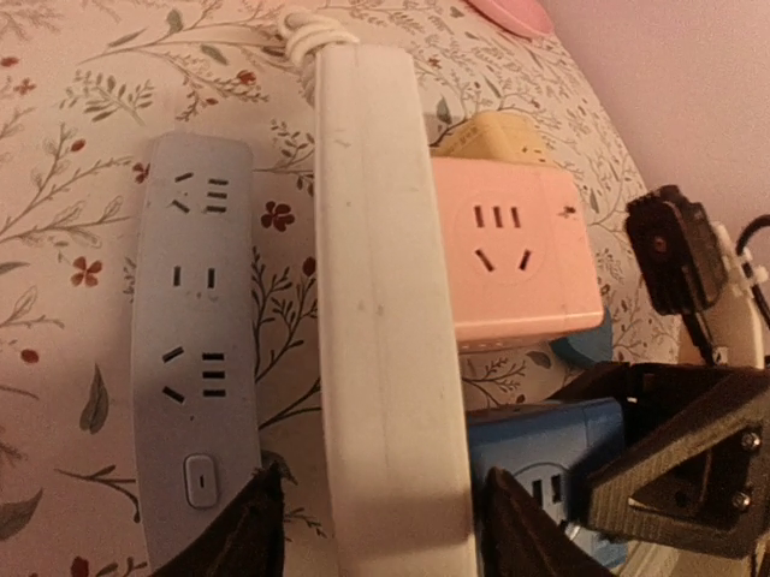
Q: Which of the white socket strip at pixel column 194, row 337 or the white power strip at pixel column 394, row 420 does not have the other one to its right, from the camera's view?
[1] the white power strip [2] the white socket strip
A: 1
Q: Which of the white power strip at pixel column 394, row 420 or the white socket strip at pixel column 194, row 337 would come nearer the other if slid leftward in the camera's view?
[1] the white socket strip [2] the white power strip
A: 2
Q: In a depth image where larger numbers mean farther from the camera, which would have the smaller value, the white socket strip at pixel column 194, row 337 or the white power strip at pixel column 394, row 420?
[1] the white power strip [2] the white socket strip
A: 1
